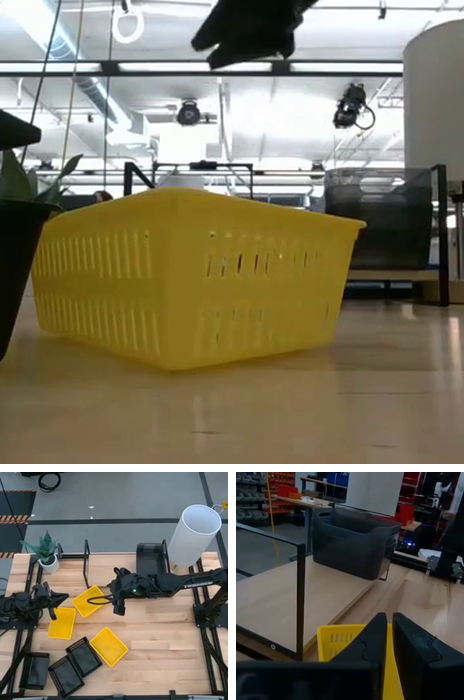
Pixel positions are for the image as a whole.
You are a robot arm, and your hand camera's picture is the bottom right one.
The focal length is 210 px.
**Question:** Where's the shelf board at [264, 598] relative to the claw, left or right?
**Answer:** left

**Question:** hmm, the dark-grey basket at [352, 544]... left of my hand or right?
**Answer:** left

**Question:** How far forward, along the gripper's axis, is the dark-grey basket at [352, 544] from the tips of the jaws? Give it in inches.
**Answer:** about 15.2 inches

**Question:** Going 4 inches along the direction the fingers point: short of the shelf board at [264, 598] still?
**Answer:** yes

